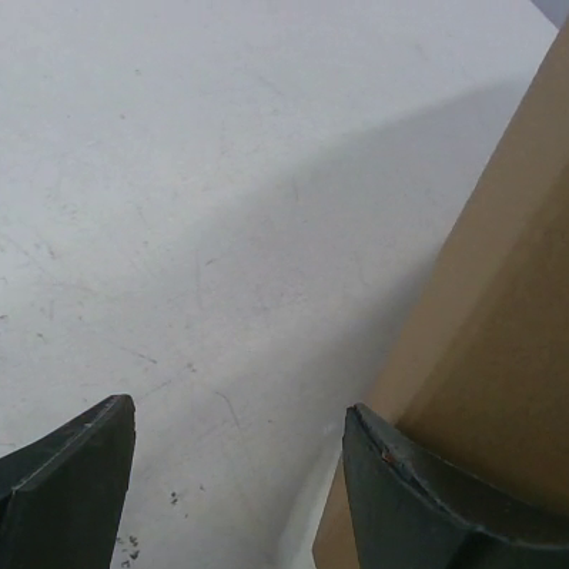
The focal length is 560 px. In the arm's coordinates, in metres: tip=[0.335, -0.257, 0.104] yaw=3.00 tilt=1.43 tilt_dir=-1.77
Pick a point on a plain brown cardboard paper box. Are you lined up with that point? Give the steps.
Plain brown cardboard paper box: pixel (551, 364)
Spot straight below the gripper: (162, 498)
Offset right in the image ~ 0.042 m
Offset up in the image ~ -0.009 m (measured parallel to the ground, though from here the point appears above the landing spot)
Image right, in the arm's axes = (cos(yaw), sin(yaw)) = (cos(3.00), sin(3.00)) = (-0.990, 0.141)
Image up, in the arm's axes = (-sin(yaw), cos(yaw)) = (-0.141, -0.990)
Move = offset right * image right + offset up * image up = 0.042 * (-0.990, 0.141) + (-0.009) * (-0.141, -0.990) = (-0.040, 0.015) m
New position = tip + move = (0.335, -0.257) + (-0.040, 0.015) = (0.295, -0.242) m
Distance to move = sqrt((-0.040)**2 + 0.015**2) = 0.043 m
Lined up (within 0.02 m)? 0.043 >= 0.02, so no
